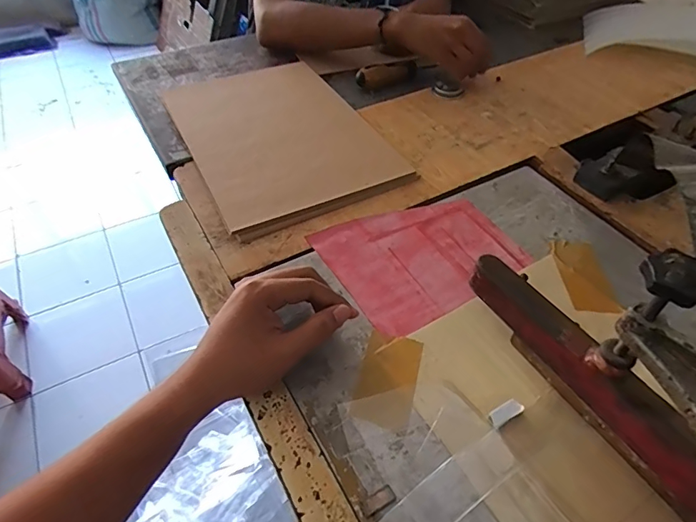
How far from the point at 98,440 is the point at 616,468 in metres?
0.39

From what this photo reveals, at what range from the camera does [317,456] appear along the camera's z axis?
0.35 m

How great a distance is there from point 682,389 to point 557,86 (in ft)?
1.99

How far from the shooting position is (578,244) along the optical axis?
0.51m

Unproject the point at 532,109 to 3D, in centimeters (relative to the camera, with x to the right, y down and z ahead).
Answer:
(27.6, -22.8, 69.3)

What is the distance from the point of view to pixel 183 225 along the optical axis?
1.688 ft

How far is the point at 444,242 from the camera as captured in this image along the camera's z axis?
50.2 cm

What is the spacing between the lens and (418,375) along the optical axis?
38.6 centimetres

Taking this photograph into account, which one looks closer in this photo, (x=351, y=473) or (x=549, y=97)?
(x=351, y=473)

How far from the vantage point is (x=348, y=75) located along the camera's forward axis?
77.8 centimetres

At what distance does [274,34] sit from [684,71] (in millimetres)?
698

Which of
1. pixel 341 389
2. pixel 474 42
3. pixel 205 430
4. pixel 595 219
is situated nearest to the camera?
pixel 341 389

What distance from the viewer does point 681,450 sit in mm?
295

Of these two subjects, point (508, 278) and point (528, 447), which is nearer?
point (528, 447)

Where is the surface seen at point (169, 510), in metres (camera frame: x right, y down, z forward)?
(-0.433, 0.604, 1.121)

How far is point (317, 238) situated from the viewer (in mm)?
506

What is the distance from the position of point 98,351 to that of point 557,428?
1.83 m

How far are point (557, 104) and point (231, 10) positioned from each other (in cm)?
222.2

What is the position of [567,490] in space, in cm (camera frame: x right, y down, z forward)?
(15.6, 16.3, 32.9)

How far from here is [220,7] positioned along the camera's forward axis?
238.6cm

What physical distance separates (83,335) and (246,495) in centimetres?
104.6

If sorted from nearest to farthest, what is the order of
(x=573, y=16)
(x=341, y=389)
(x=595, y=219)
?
(x=341, y=389)
(x=595, y=219)
(x=573, y=16)

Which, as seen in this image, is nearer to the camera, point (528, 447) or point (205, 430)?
point (528, 447)
